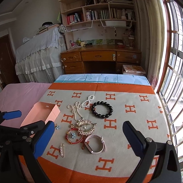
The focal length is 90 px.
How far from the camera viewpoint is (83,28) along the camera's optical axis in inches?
51.60

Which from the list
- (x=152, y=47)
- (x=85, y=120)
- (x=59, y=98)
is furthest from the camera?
(x=152, y=47)

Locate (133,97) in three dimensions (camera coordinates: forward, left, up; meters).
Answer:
(0.387, -0.206, -0.024)

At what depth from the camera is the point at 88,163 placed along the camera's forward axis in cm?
18.7

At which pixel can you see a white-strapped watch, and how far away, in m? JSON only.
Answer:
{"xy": [95, 145], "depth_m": 0.236}

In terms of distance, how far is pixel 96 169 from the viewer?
170mm

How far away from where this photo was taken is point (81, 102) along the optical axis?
396mm

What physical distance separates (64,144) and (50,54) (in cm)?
133.6

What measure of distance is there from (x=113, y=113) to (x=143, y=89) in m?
0.24

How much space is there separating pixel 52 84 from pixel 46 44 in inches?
43.43

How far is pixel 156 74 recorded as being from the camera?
1.970 feet

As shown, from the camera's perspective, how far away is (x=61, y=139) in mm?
259

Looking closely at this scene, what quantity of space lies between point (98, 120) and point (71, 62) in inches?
45.74

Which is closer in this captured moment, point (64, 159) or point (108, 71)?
point (64, 159)

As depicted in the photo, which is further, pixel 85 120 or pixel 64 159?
pixel 85 120

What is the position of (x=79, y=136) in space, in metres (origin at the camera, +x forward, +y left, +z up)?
(0.264, 0.040, -0.155)

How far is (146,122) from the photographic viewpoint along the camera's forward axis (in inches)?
10.56

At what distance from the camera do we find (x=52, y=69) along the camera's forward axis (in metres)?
1.30
